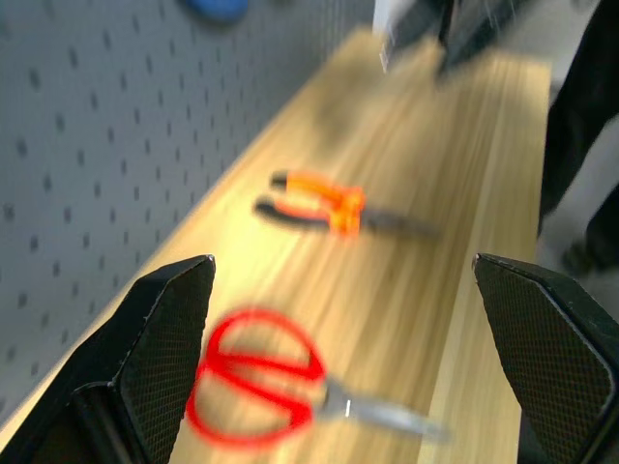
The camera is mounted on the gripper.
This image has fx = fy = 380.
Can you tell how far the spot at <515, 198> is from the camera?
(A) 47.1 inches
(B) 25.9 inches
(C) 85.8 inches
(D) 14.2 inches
D
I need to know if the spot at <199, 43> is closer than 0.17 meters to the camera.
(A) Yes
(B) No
B
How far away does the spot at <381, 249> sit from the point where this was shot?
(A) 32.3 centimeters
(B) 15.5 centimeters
A
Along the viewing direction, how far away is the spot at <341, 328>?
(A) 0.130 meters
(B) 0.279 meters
B
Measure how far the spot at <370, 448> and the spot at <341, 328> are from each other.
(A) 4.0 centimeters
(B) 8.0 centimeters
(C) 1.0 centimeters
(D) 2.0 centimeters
B
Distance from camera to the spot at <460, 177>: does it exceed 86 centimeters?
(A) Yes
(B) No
B
